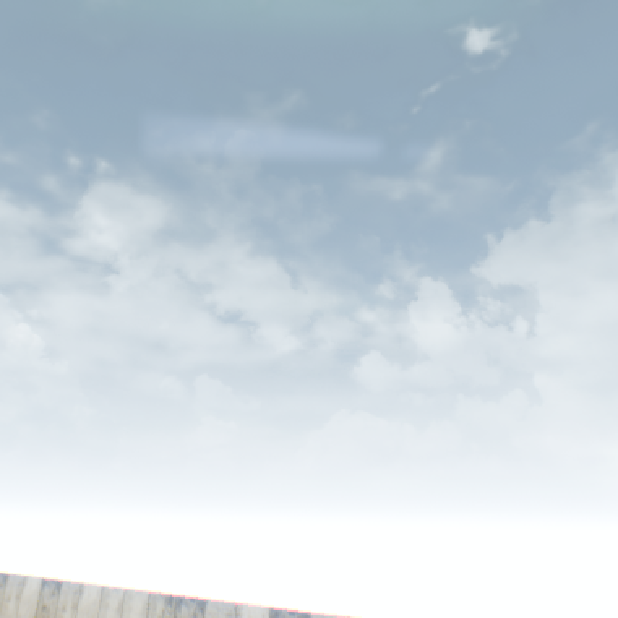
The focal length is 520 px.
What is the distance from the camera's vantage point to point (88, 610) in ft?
63.6

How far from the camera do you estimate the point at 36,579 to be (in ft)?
70.2

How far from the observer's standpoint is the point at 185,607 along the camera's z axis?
17.2 meters

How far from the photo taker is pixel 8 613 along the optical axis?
855 inches

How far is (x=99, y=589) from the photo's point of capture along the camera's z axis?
19.4 m

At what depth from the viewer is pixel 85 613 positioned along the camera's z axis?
1942 cm

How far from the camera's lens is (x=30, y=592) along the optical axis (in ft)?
70.2
